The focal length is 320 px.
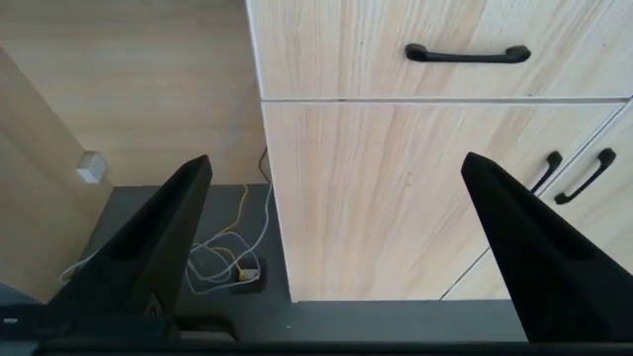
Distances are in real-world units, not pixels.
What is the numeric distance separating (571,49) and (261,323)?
1.072 metres

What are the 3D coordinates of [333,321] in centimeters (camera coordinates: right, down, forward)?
(5.6, 48.1, 107.7)

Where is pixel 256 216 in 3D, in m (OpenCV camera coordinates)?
(-0.239, 0.157, 1.301)

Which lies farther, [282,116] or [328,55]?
[282,116]

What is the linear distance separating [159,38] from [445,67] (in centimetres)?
79.1

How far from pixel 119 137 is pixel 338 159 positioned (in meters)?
0.995

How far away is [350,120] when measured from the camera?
416mm

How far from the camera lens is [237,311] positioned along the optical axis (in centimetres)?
110.9

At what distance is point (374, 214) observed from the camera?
62.2cm

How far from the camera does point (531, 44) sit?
344mm

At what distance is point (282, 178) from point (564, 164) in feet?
1.512

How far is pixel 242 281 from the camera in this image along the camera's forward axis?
1.166m

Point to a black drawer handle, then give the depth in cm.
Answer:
(466,58), 34.1 cm

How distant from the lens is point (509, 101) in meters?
0.410

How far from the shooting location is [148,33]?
2.792ft

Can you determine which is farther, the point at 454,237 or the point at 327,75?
the point at 454,237

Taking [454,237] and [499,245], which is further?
[454,237]

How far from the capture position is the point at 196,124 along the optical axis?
1109 millimetres
